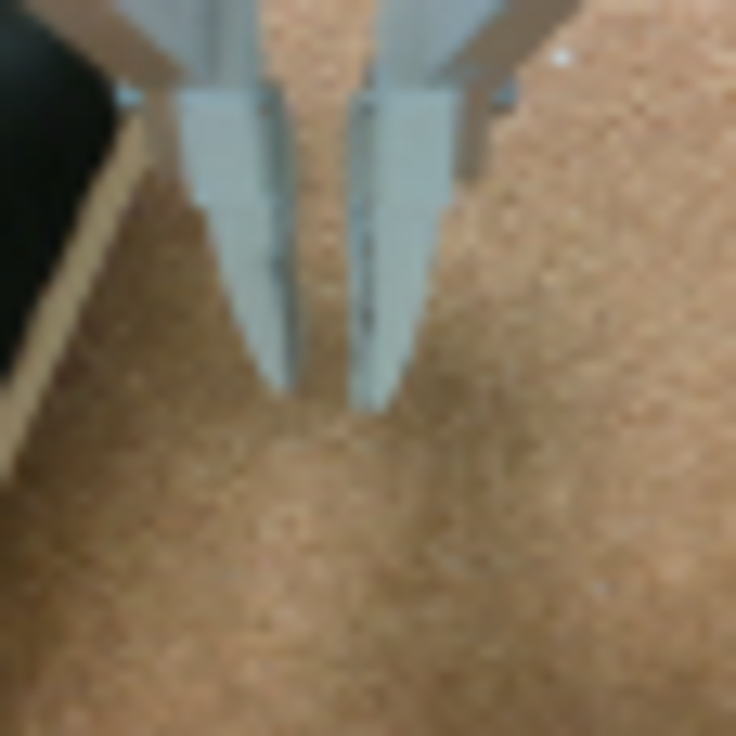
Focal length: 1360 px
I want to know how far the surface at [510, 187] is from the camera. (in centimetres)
Somewhere near 35.7 cm.

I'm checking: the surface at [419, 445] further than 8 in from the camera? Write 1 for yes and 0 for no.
1

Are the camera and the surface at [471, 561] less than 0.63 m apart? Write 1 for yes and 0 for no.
1

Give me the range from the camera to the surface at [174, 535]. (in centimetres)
The camera is 30.9 cm from the surface at [174, 535].

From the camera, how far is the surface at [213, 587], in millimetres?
About 300 mm.

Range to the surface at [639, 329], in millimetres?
I'd say 322 mm.

